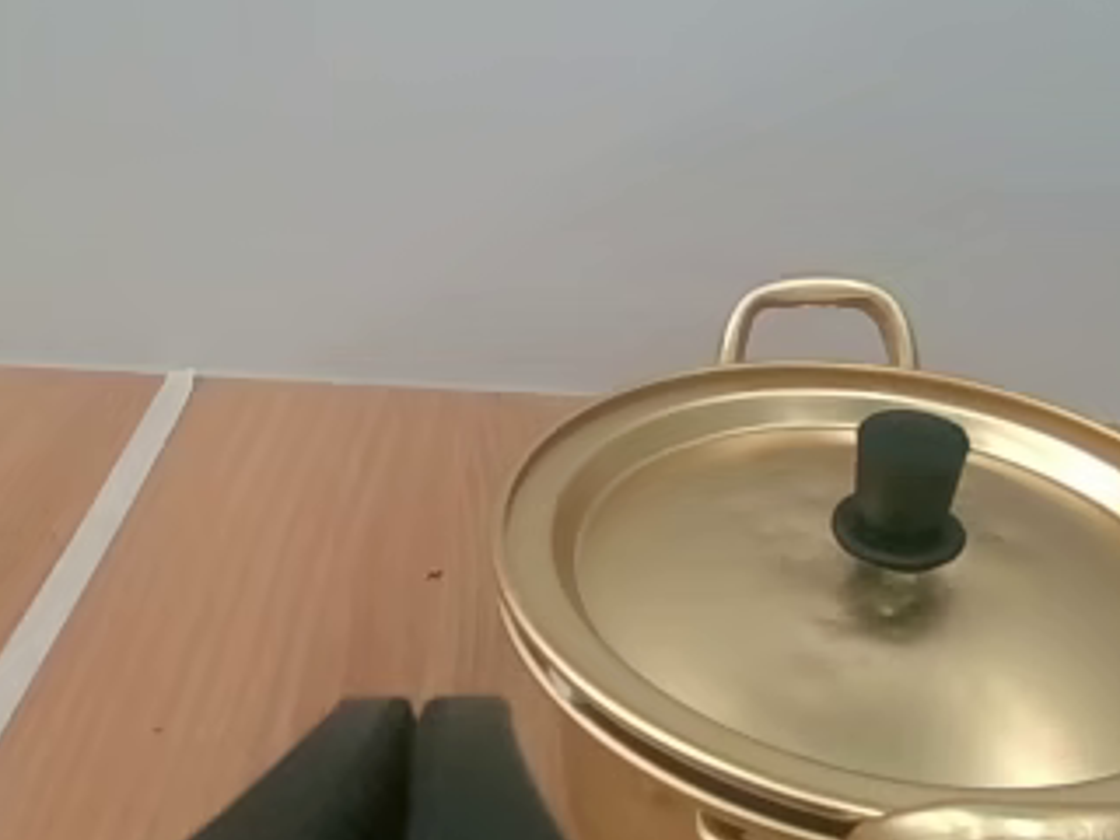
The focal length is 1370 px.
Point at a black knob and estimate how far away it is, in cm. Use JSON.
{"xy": [901, 484], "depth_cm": 27.9}
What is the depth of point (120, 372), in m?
0.51
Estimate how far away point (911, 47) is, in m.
0.44
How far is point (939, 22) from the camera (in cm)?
43.3
